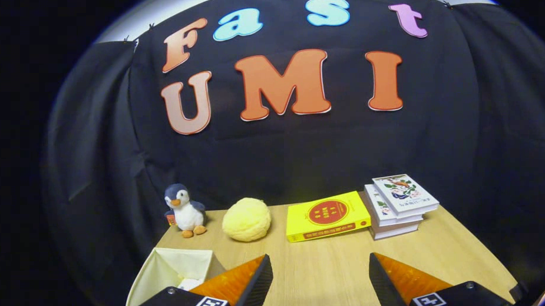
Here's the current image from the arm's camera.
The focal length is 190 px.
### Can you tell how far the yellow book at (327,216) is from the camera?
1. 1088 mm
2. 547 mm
2.

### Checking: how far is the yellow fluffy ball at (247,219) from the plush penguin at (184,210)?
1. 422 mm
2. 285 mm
2.

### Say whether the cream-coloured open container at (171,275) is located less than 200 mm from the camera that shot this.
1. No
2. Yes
1.

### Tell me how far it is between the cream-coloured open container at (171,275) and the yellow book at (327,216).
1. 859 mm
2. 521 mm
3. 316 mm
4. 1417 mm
2.

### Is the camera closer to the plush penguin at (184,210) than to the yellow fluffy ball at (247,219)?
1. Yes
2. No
2.

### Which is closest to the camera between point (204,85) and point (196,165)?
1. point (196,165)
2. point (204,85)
2.

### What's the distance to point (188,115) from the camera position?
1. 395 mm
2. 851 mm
2.

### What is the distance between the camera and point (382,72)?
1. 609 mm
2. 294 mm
1.

